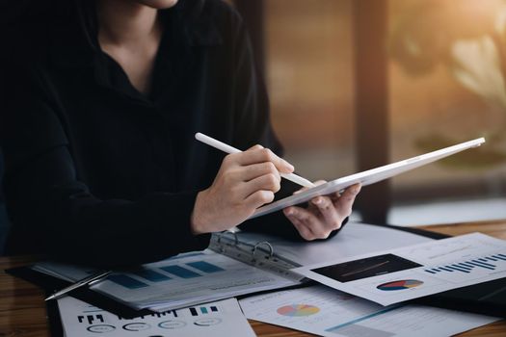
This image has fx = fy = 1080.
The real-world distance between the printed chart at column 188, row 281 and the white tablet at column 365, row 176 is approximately 21.9 cm.
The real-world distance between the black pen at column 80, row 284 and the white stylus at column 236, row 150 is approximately 22.3 cm.
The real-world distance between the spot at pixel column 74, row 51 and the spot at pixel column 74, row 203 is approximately 26.7 cm.
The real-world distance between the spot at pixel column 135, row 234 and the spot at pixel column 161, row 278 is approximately 6.2 cm.
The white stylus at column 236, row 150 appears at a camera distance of 119.0 cm.
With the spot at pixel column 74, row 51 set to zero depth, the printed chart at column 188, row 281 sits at -28.0 cm.
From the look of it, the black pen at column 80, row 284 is 113.8 cm from the camera.
